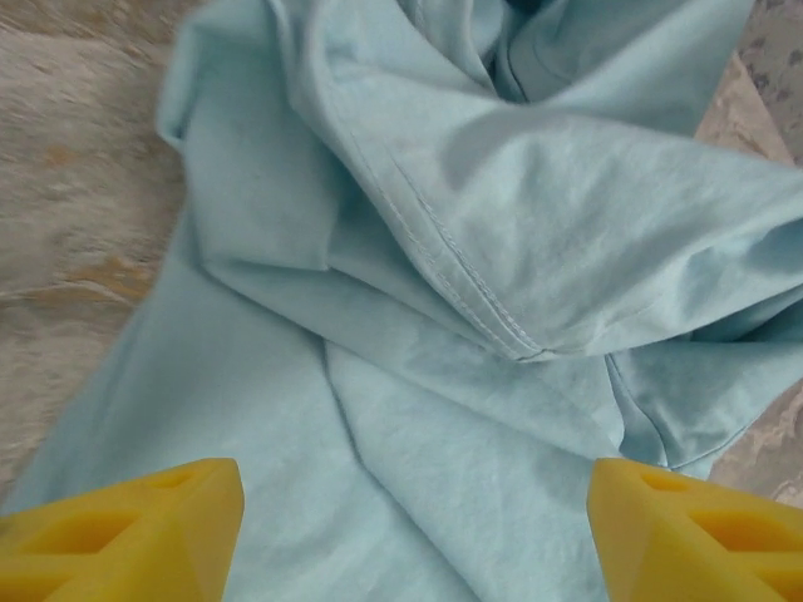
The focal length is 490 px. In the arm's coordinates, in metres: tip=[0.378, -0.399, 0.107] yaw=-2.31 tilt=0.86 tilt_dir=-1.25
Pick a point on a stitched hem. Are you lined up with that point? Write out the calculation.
Stitched hem: pixel (464, 270)
Spot straight below the gripper: (296, 469)
Error right in the picture ~ 0.025 m
Error up in the picture ~ 0.053 m
Picture right, in the arm's axes = (cos(yaw), sin(yaw)) = (cos(-2.31), sin(-2.31)) = (-0.674, -0.739)
Picture up, in the arm's axes = (-sin(yaw), cos(yaw)) = (0.739, -0.674)
Move = error right * picture right + error up * picture up = 0.025 * (-0.674, -0.739) + 0.053 * (0.739, -0.674) = (0.022, -0.054) m
Target = tip + move = (0.378, -0.399) + (0.022, -0.054) = (0.400, -0.453) m
Length of the move = sqrt(0.022**2 + (-0.054)**2) = 0.058 m
Lined up (within 0.02 m)? 0.058 >= 0.02, so no
